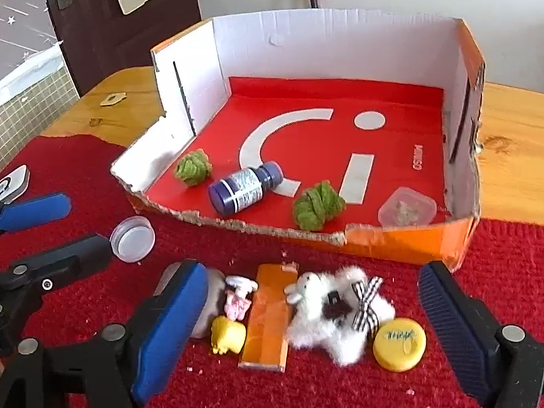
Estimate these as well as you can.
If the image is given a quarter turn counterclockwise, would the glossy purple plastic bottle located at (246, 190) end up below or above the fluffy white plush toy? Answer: below
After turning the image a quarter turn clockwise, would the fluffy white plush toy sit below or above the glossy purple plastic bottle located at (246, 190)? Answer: below
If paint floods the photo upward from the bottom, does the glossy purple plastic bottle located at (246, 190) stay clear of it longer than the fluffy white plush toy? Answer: yes
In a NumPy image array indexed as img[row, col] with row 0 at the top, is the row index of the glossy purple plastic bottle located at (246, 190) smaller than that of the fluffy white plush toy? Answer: yes
